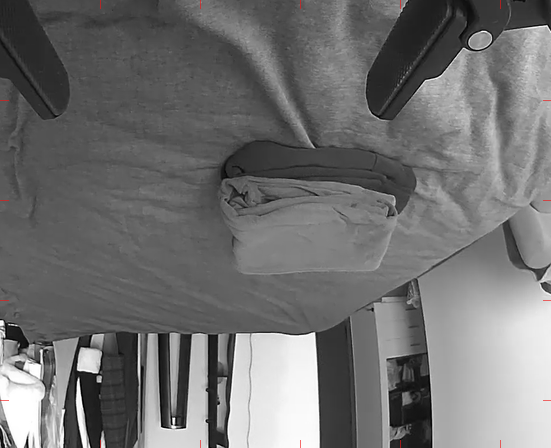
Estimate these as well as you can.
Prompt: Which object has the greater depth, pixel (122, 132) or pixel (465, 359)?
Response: pixel (465, 359)

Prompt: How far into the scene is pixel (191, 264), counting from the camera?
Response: 0.81 metres

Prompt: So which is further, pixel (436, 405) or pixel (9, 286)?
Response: pixel (436, 405)

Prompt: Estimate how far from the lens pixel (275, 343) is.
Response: 2.12 metres

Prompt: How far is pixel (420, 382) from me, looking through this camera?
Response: 3.46 metres

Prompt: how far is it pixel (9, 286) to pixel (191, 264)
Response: 0.69 metres

